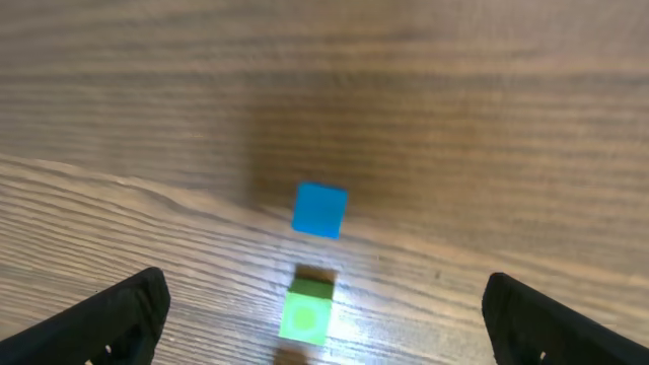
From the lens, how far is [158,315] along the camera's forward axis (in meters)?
0.10

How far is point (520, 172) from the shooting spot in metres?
0.20

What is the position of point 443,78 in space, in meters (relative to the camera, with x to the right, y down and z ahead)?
(0.075, -0.067, 0.207)

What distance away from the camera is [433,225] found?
204 millimetres

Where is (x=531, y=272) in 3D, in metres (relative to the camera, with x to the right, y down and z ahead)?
(0.128, 0.053, 0.203)

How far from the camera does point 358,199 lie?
8.22 inches

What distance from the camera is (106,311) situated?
7.5 cm

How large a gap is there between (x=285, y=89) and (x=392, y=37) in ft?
0.25

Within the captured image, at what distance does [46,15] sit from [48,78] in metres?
0.04

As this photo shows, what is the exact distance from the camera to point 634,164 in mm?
199

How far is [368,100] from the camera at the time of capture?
0.21m

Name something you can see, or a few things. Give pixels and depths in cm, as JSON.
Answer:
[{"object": "blue cube", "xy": [319, 211], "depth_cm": 18.5}]

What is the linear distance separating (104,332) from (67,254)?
0.632ft

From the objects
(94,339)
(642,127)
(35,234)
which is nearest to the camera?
(94,339)

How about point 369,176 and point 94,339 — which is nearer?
point 94,339

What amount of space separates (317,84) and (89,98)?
0.15m

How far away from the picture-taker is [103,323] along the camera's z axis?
2.88 inches

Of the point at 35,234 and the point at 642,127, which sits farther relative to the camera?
the point at 35,234
